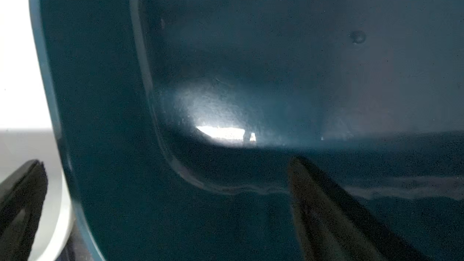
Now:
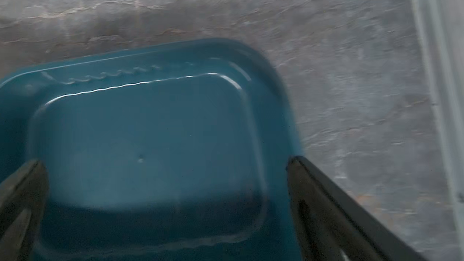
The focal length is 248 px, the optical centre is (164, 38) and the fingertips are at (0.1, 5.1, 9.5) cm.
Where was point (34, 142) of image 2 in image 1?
[145, 36]
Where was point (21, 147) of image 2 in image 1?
[132, 47]
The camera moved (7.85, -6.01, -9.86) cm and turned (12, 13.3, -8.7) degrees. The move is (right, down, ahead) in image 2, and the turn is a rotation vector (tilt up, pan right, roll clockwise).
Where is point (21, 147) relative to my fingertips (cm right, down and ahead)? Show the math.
In image 1: (132, 47)
Lens distortion: small, but non-square pixels can throw off triangulation
Depth by eye ≈ 23.2 cm
Right of the camera ≈ -13.4 cm
Down from the camera ≈ 9.5 cm
From the fingertips = (right, down, depth) − fingertips = (-13.4, 9.5, 23.2) − (0.1, 5.1, 9.5) = (-13.5, 4.4, 13.7) cm
Between the fingers? no
